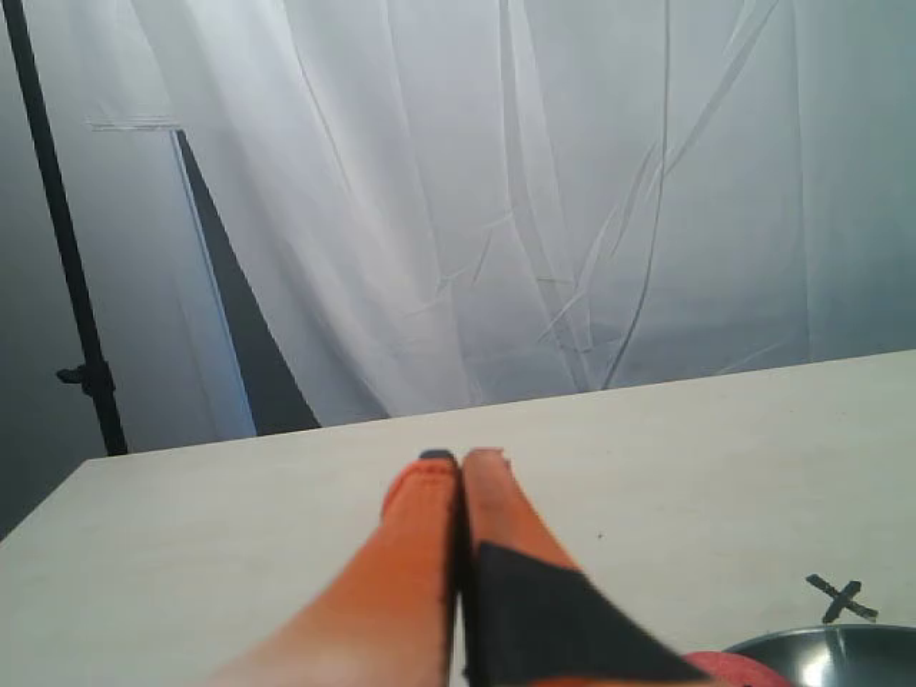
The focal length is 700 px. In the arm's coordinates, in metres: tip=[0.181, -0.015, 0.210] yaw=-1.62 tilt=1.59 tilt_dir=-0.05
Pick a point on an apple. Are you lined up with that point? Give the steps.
Apple: at (737, 667)
Going straight down, the gripper lands: below the image
Error right in the image: about 0.104 m
Error up in the image: about 0.159 m
Image right, in the arm's axes = (cos(yaw), sin(yaw)) = (cos(-1.62), sin(-1.62)) = (-0.049, -0.999)
Image up, in the arm's axes = (-sin(yaw), cos(yaw)) = (0.999, -0.049)
Move = error right * image right + error up * image up = 0.104 * (-0.049, -0.999) + 0.159 * (0.999, -0.049) = (0.154, -0.112) m
New position = tip + move = (0.181, -0.015) + (0.154, -0.112) = (0.335, -0.127) m
Length of the move = sqrt(0.154^2 + (-0.112)^2) = 0.190 m
Lined up (within 0.02 m)? 0.190 >= 0.02, so no
